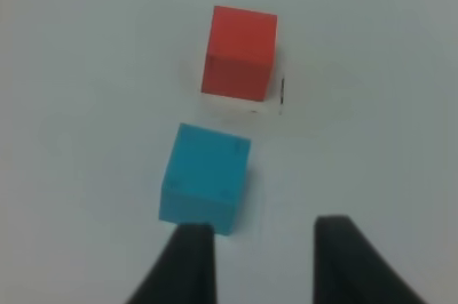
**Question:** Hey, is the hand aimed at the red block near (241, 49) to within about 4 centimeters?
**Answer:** Nope.

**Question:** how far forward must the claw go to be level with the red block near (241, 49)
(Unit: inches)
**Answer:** 11.2 inches.

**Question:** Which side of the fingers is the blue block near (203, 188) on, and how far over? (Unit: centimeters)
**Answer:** Left 1.2 centimeters.

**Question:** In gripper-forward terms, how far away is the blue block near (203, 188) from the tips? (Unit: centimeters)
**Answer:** 20.8 centimeters.

